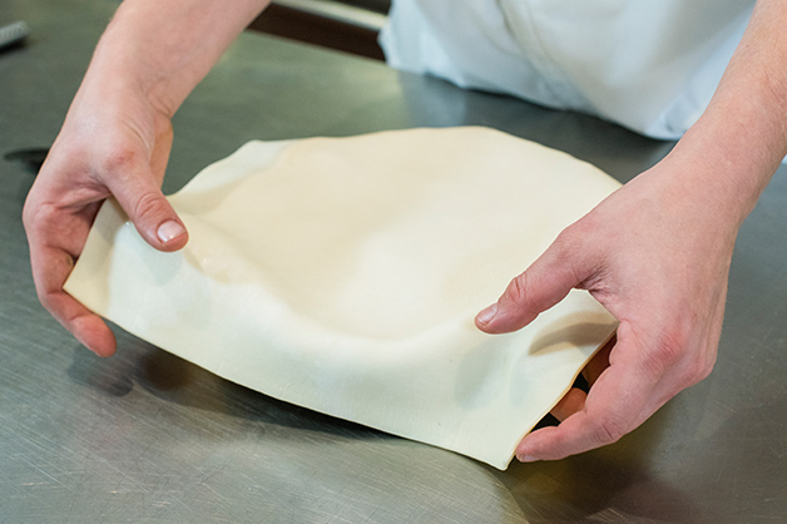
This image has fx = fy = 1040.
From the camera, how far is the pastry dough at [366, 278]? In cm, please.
About 56.6 cm
